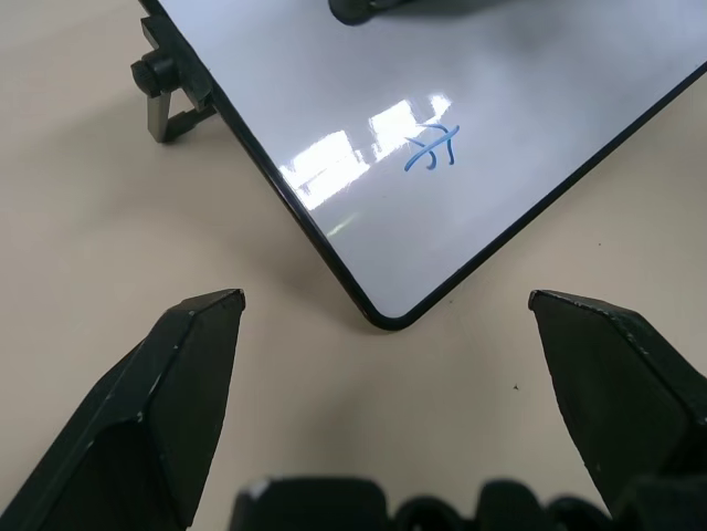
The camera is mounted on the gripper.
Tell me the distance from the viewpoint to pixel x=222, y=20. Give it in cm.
15.5 centimetres
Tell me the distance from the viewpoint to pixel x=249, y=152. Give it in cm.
15.5 centimetres
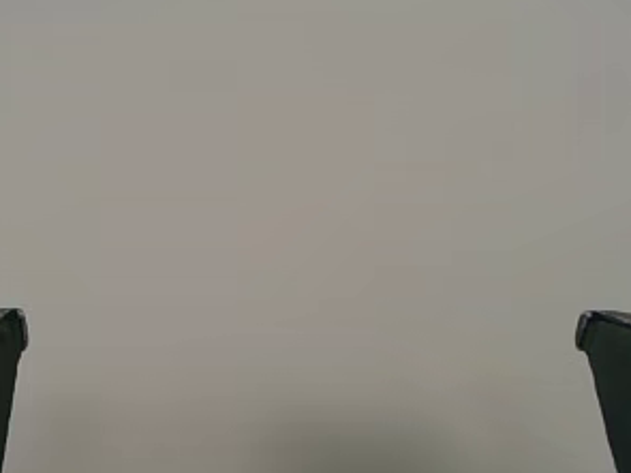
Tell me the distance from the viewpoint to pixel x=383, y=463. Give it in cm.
12.2 centimetres
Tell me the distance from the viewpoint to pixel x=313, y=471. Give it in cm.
12.4 centimetres
